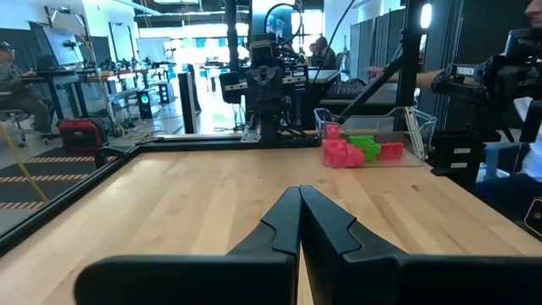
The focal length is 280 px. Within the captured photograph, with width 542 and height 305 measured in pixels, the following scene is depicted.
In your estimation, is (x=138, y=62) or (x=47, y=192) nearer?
(x=47, y=192)

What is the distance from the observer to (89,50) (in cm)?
388.3

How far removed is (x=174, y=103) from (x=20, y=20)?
2.51 meters

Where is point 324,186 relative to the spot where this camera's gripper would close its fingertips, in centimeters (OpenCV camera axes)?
(9.1, 4.2, 42.8)

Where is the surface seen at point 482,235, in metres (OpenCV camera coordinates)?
(0.292, 0.112, 0.378)

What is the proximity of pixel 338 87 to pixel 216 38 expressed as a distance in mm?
3861

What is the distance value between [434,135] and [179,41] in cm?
470.4

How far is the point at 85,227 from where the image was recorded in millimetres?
430

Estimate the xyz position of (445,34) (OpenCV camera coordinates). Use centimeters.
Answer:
(116.4, -81.7, 183.2)

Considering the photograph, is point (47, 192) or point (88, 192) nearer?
point (88, 192)

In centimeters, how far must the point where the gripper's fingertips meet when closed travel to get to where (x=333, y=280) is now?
4.7

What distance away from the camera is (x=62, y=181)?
2750mm

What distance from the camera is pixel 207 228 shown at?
0.42 metres

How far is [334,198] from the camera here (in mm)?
493

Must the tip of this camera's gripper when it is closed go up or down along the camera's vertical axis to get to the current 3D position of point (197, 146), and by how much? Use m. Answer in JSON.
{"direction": "up", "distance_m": 0.043}

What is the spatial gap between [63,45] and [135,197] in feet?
14.61

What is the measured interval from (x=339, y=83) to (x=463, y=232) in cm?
105.1

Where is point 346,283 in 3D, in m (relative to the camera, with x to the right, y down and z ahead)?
(0.015, 0.026, 0.055)

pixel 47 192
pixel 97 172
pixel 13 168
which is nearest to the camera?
pixel 97 172

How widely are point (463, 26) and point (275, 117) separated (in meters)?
1.70

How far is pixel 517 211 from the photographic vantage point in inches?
18.15

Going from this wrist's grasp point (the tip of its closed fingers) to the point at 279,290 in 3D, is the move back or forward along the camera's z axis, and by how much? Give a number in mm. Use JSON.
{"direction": "back", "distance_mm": 73}

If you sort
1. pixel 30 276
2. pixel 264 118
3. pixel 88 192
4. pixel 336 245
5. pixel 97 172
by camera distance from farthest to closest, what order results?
pixel 264 118, pixel 97 172, pixel 88 192, pixel 30 276, pixel 336 245

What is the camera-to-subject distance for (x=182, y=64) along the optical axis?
4.57 m

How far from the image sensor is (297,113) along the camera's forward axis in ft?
3.73

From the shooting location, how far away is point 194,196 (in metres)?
0.51

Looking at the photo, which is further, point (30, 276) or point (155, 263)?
point (30, 276)
